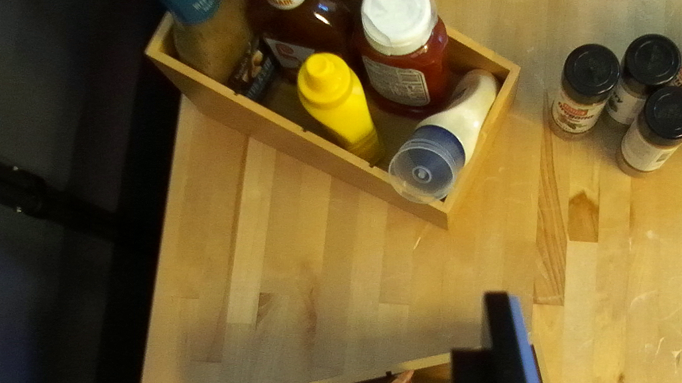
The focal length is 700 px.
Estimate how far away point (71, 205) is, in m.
0.775
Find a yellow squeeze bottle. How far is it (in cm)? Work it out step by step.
Pixel: (329, 85)
Edge pixels: (324, 124), (363, 91)
Apparent size = √((363 − 324)² + (124 − 91)²) = 51 px
Physical size ≈ 4.0 cm
Distance from the camera = focal length × physical size / apparent size = 700 × 4.0 / 51 = 54.9 cm
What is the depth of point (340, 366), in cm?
63.5
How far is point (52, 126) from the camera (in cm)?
75.0
